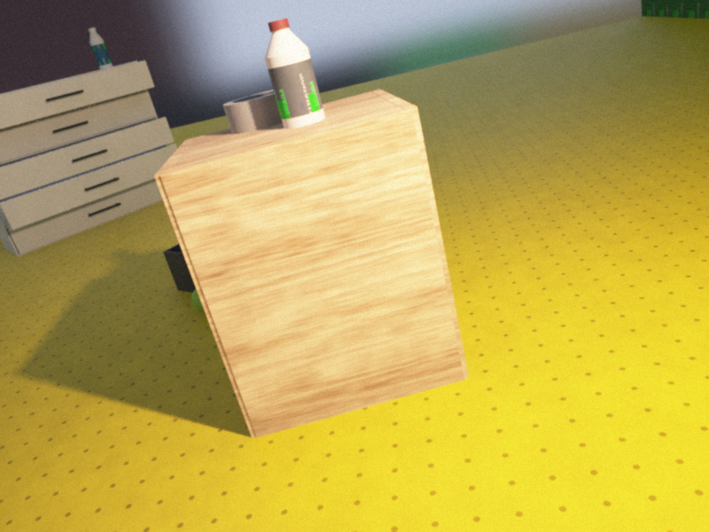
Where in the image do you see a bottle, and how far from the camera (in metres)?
[292, 77], 0.870 metres

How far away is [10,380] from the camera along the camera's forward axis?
138.6 cm

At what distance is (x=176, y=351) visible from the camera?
1321mm

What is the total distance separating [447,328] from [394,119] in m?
0.338

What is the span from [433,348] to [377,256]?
0.184m

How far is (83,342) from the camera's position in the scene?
4.892 feet

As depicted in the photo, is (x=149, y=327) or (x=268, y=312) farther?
(x=149, y=327)

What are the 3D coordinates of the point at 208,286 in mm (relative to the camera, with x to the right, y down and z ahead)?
(-212, 30, 862)

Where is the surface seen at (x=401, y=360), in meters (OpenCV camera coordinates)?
(0.074, 0.151, 0.947)

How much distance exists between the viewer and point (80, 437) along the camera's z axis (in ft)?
3.575

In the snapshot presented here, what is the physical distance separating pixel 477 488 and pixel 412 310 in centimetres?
27.7

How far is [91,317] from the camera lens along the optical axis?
163.7 cm

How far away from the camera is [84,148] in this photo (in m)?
2.487

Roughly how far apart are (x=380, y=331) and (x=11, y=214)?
2016mm

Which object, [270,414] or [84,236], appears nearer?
[270,414]

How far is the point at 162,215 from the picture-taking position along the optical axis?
2.578 meters

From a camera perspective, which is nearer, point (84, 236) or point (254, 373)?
point (254, 373)

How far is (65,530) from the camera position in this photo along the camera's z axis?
868mm
